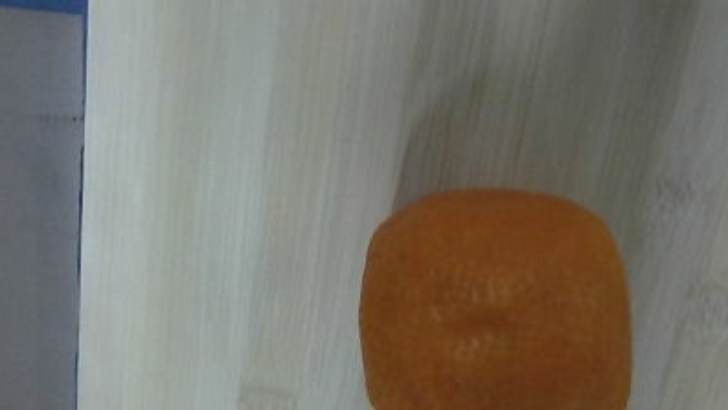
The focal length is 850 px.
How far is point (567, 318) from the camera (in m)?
0.198
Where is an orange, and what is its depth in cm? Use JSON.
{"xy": [495, 335], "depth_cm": 19.7}
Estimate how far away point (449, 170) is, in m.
0.252
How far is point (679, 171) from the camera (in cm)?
25.1
